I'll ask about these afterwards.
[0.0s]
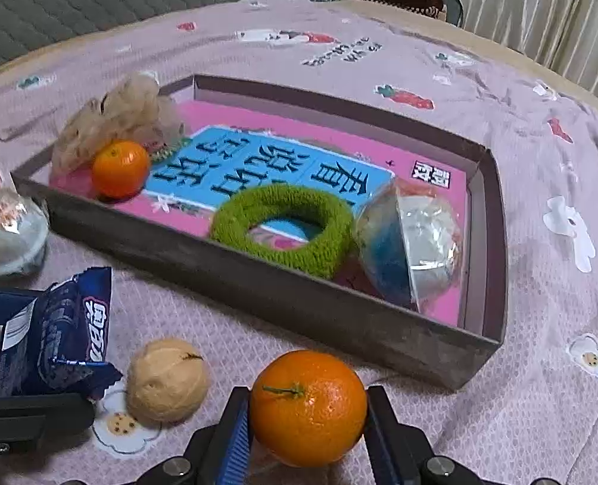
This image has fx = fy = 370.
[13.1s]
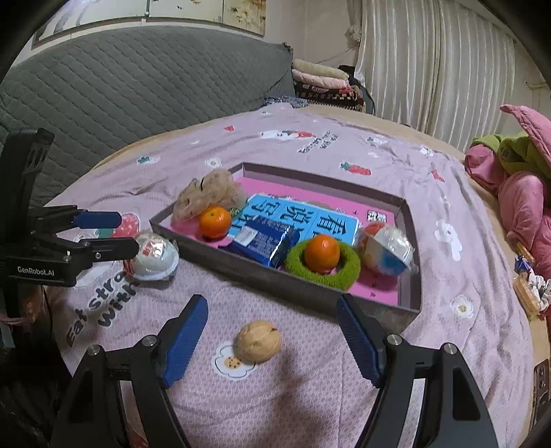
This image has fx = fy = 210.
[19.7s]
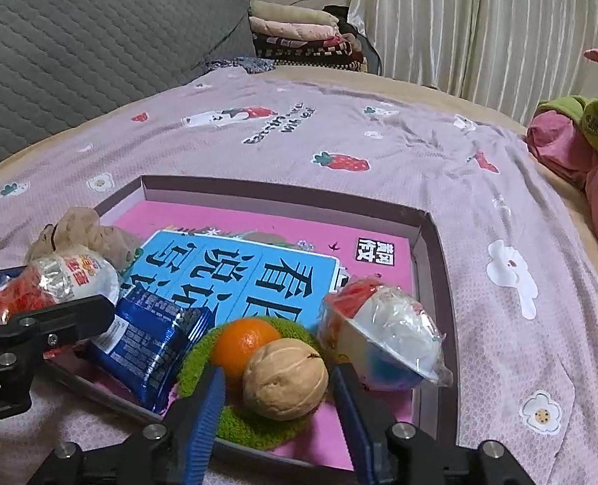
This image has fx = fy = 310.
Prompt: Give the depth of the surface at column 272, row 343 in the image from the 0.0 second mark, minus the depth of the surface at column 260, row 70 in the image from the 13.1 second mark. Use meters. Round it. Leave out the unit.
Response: -0.92

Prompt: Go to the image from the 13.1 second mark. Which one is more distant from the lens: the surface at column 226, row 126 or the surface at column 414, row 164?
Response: surface at column 226, row 126

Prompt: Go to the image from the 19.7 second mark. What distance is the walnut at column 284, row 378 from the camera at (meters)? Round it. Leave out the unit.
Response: 0.10

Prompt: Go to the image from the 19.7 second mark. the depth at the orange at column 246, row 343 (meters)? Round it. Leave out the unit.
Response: 0.13

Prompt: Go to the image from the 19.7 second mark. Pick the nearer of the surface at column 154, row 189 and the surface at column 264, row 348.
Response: surface at column 264, row 348

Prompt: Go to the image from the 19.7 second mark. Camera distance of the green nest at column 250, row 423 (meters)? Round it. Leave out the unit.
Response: 0.11

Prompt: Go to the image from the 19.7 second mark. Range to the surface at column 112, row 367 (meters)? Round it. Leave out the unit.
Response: 0.13

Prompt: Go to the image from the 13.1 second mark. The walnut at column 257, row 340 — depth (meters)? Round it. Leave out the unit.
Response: 0.14

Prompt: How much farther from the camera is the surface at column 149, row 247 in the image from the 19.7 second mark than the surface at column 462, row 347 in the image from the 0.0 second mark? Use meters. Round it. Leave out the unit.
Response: 0.12

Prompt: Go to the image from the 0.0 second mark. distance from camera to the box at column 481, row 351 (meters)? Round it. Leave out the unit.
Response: 0.13

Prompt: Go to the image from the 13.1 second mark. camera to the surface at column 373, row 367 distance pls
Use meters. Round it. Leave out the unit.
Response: 0.06

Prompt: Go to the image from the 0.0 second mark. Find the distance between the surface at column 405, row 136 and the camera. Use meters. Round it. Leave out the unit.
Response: 0.31

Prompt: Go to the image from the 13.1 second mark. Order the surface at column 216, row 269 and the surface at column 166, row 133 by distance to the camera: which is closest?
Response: surface at column 216, row 269

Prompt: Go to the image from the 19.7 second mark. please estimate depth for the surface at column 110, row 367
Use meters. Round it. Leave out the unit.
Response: 0.13

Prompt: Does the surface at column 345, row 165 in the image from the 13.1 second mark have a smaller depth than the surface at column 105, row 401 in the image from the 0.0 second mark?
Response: nope

